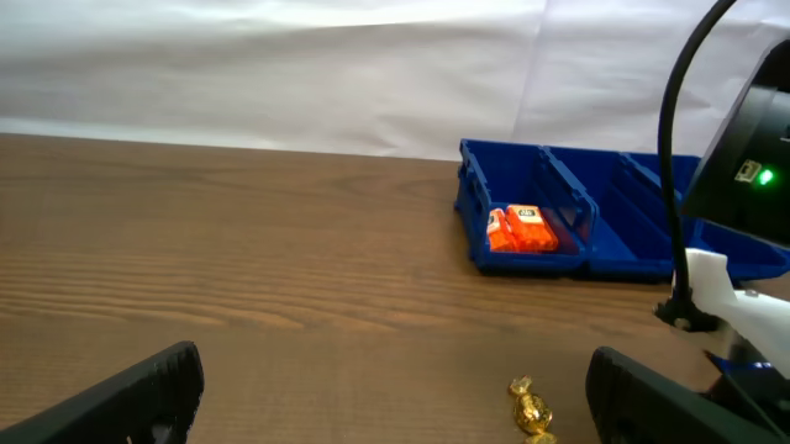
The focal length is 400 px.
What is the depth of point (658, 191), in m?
0.40
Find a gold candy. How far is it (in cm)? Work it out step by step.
Position in the image: (531, 411)
Endpoints: (515, 420), (545, 406)
Span in the image = √((545 − 515)² + (420 − 406)²) = 33 px
Physical span ≈ 2.2 cm
Depth = focal length × physical span ÷ span in the image = 400 × 2.2 ÷ 33 = 26.7 cm
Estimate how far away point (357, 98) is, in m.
0.56
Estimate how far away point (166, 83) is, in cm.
54.4
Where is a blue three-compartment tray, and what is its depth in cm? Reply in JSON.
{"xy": [621, 247], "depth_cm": 44.6}
